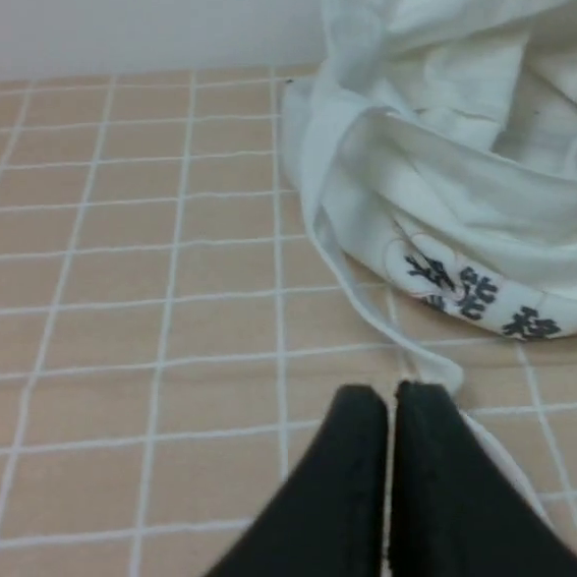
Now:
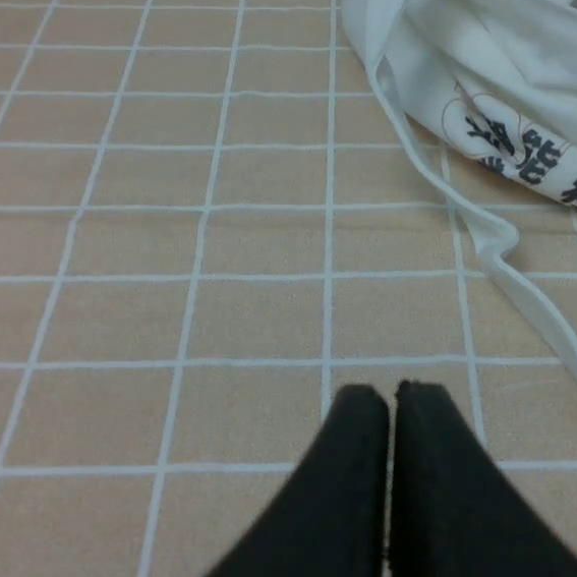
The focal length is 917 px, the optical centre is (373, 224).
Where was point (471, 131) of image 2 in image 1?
[412, 270]
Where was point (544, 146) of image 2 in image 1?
[481, 282]
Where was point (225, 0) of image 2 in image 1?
[170, 150]
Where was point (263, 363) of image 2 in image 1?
[221, 524]
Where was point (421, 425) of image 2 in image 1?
on the gripper
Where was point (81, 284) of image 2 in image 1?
[37, 455]
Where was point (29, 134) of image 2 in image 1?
out of view
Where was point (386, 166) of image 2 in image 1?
[333, 308]
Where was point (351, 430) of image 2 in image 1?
on the gripper
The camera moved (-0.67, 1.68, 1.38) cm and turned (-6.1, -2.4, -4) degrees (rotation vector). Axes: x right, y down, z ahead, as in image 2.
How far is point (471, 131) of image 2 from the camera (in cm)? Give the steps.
Same point in image 1: (412, 270)
Lens distortion: small
Without the rotation = (412, 270) rotated by (6.1, 2.4, 4) degrees = (451, 176)
Shift in y = 176 - 131 = 45 px
Pixels from centre = 176 - 224 = -48 px
Depth = (focal length * move down - pixels from centre * move ahead) / shift = (917 * 1.68 - (-48) * 1.38) / 45 = (1540.56 - (-66.24)) / 45 = 1606.8 / 45 = 35.7 cm
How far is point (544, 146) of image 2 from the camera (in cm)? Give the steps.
Same point in image 1: (481, 282)
Lens distortion: small
Without the rotation = (481, 282) rotated by (6.1, 2.4, 4) degrees = (519, 193)
Shift in y = 193 - 146 = 47 px
Pixels from centre = 193 - 224 = -31 px
Depth = (focal length * move down - pixels from centre * move ahead) / shift = (917 * 1.68 - (-31) * 1.38) / 47 = (1540.56 - (-42.78)) / 47 = 1583.34 / 47 = 33.7 cm
